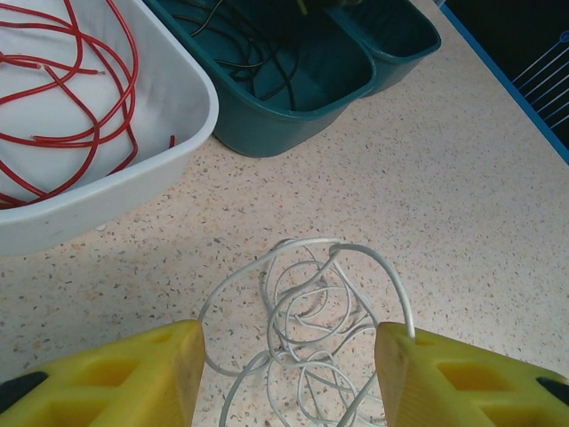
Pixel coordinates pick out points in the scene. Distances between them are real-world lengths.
The estimated distance from the spot at (111, 276) to the spot at (84, 46) is 18.7 centimeters.
Looking through the camera, the spot at (84, 46) is about 26.6 centimeters away.
The range from the camera to the spot at (168, 171) is 19.2 centimeters.
The estimated depth of the spot at (368, 32) from the camera is 45.9 centimeters.
A straight line from the spot at (368, 32) to the spot at (175, 371) would be 49.3 centimeters long.
